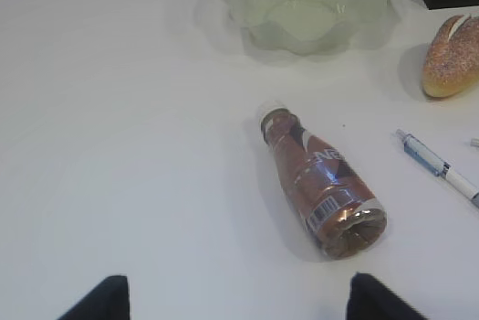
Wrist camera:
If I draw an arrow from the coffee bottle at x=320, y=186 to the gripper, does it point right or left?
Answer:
left
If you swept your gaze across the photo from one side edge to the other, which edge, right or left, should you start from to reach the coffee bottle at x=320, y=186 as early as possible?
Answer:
right
